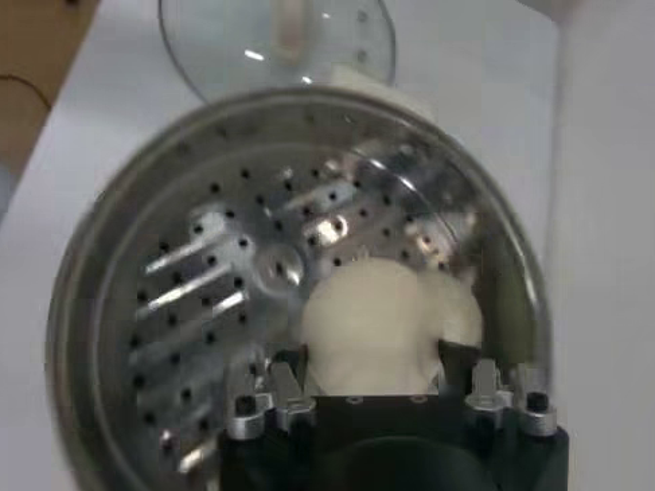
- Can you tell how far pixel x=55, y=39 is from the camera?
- From the viewpoint of this photo, pixel x=55, y=39 is 125.7 cm away.
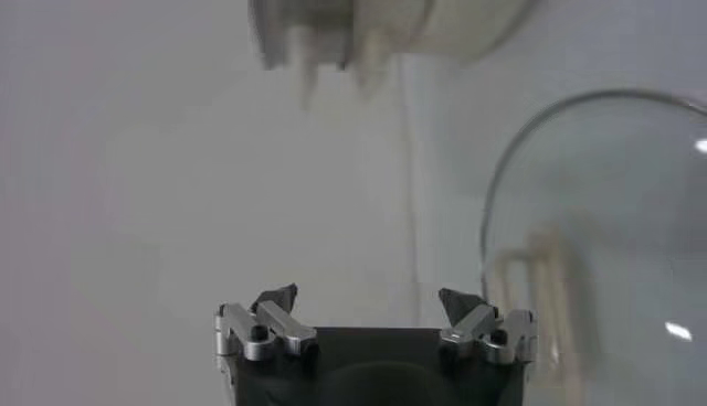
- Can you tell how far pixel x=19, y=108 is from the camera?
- From the viewpoint of this photo, pixel x=19, y=108 is 57.8 cm away.
